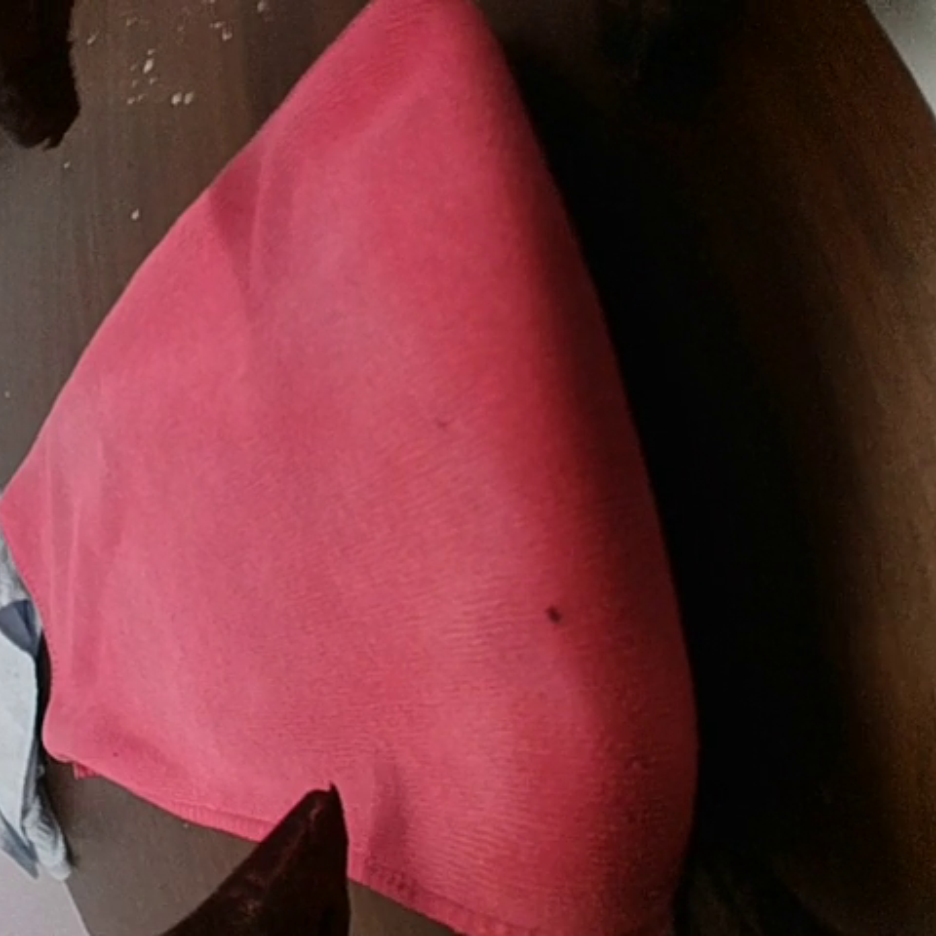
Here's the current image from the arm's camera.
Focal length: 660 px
The alignment correction needed for the pink towel at [330, 521] in the end effector's frame is 3.0 centimeters left and 3.6 centimeters up.
The approach-axis offset between the TCP and the pink towel at [330, 521] is 3.4 centimeters.
